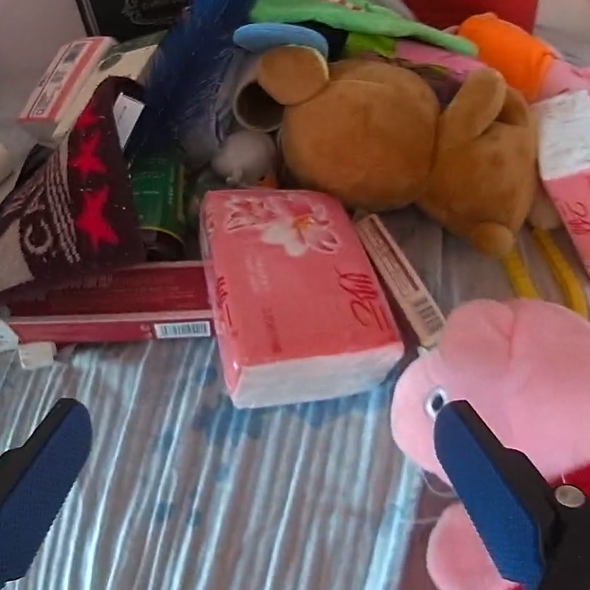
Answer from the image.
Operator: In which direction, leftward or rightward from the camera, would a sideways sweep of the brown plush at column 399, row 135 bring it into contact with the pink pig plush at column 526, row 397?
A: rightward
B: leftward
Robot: A: rightward
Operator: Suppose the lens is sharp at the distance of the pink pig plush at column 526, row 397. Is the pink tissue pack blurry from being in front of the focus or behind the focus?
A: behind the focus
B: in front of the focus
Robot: A: behind the focus
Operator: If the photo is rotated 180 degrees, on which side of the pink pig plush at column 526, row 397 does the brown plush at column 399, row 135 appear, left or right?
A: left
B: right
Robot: B: right
